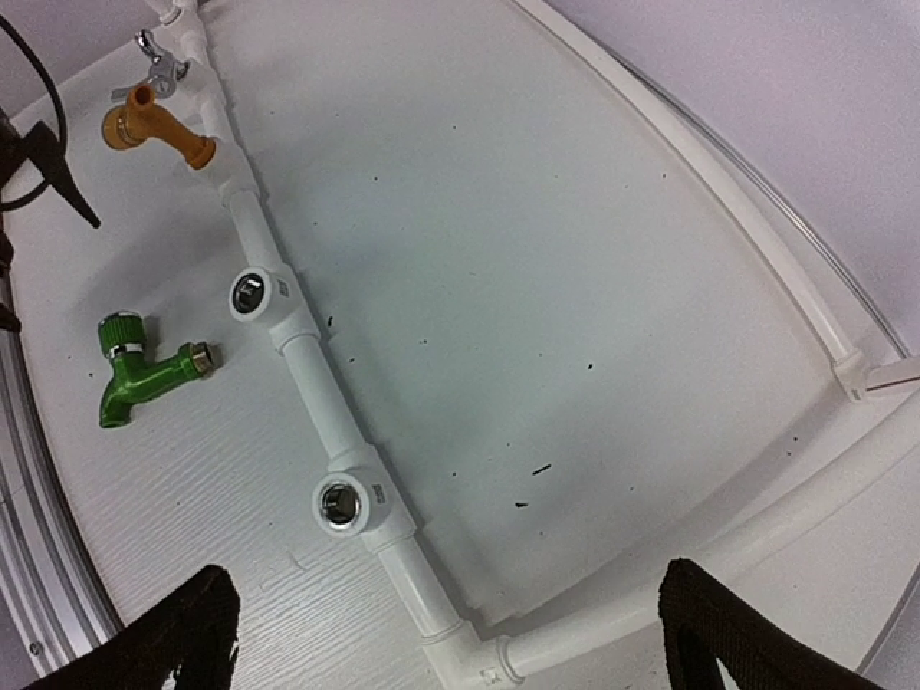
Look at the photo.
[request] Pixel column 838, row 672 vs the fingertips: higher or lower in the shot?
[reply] In the shot, pixel column 838, row 672 appears lower than the fingertips.
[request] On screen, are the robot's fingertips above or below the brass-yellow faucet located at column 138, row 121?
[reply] The robot's fingertips appear below the brass-yellow faucet located at column 138, row 121 in the 2D image.
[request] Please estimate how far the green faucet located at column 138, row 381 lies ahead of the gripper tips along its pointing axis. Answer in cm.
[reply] Still 21.1 cm.
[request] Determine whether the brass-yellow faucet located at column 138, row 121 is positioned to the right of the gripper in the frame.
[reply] No
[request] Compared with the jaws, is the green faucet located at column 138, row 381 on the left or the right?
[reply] left
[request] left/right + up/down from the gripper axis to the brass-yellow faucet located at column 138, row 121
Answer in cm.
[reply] Shift 22.5 cm left and 10.6 cm up.
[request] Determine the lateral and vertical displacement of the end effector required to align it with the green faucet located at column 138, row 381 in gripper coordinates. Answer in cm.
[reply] It's 23.2 cm left and 7.7 cm down.
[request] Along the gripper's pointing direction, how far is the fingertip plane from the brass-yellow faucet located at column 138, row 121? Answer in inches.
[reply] Still 10.4 in.
